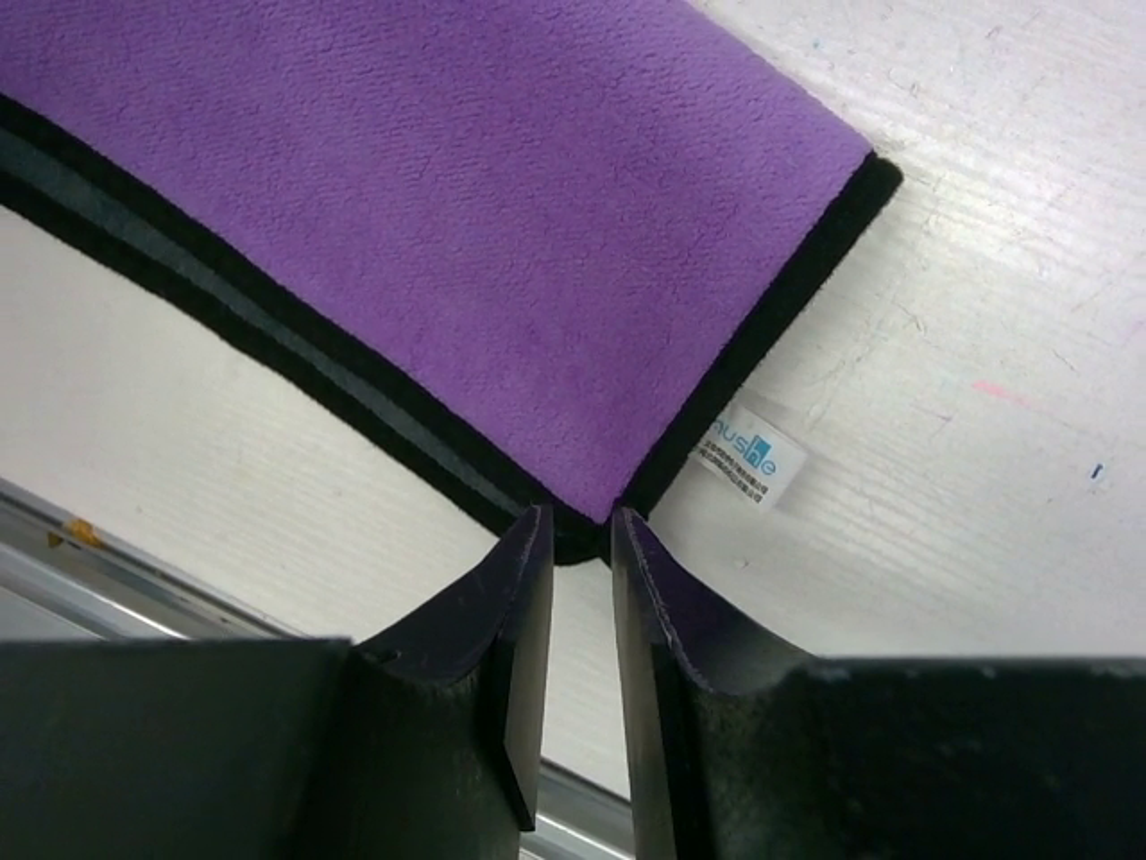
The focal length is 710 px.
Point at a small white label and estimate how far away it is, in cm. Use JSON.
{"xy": [742, 448], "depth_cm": 20.1}
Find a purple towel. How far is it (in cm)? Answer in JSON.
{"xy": [534, 214], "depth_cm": 19.2}
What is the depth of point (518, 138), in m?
0.19
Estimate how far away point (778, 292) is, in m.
0.18
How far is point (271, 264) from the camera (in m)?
0.21
